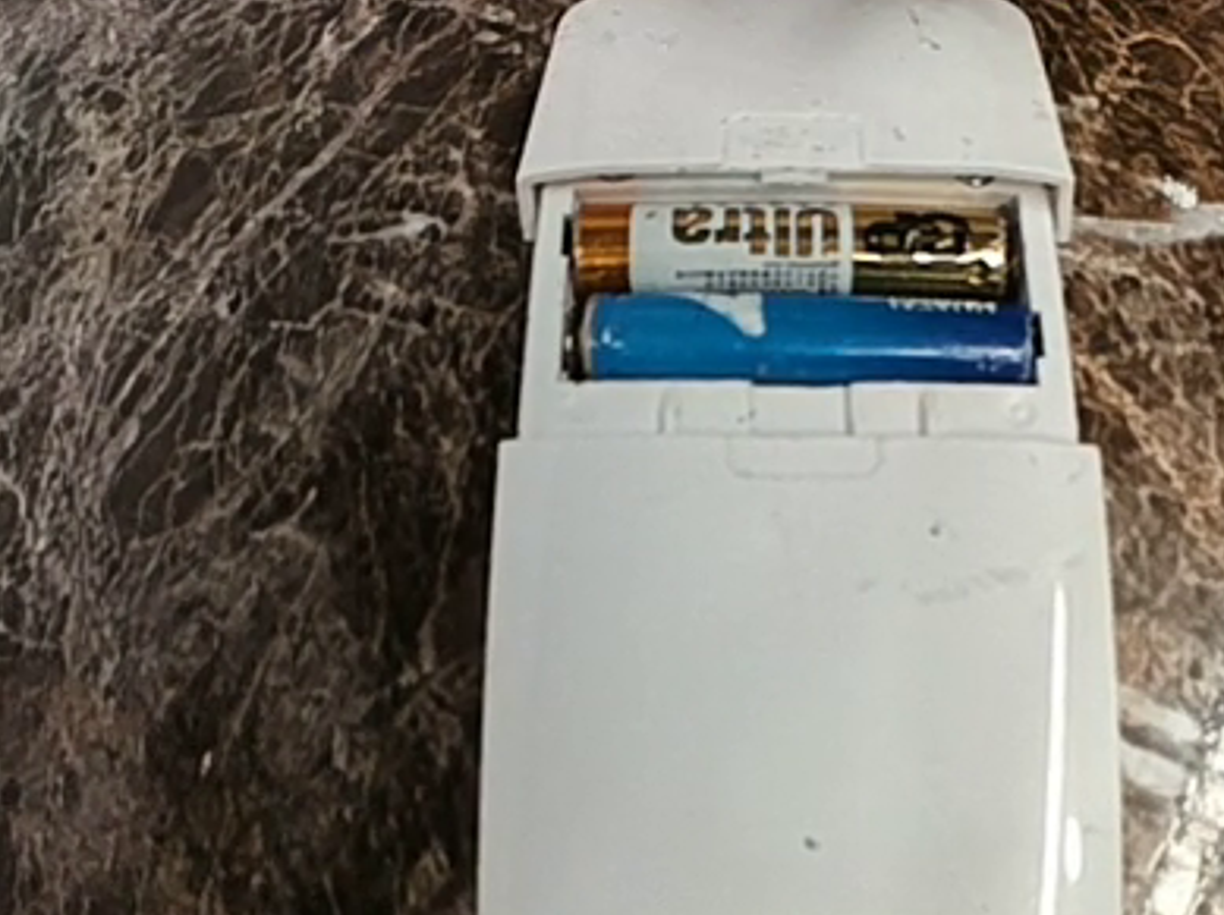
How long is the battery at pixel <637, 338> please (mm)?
42 millimeters
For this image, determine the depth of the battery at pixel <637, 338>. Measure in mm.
96 millimeters
